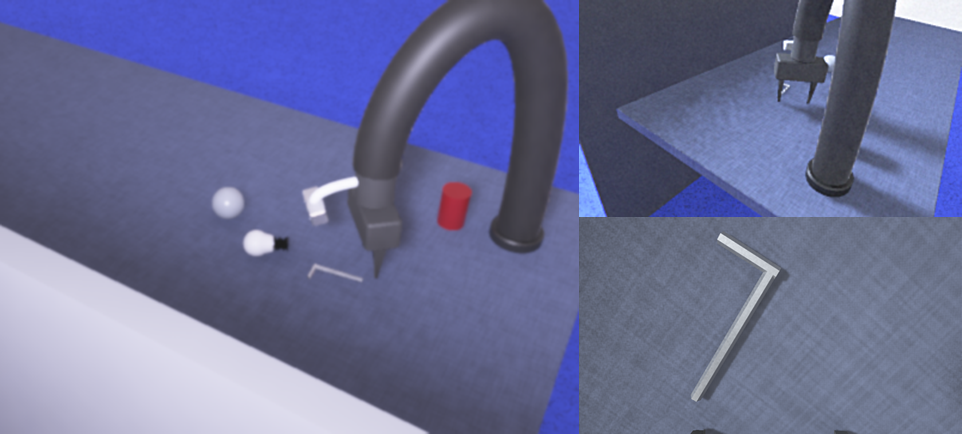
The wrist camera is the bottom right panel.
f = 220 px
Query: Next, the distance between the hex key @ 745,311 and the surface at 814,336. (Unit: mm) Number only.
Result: 38
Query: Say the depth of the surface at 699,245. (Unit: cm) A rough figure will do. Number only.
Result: 11
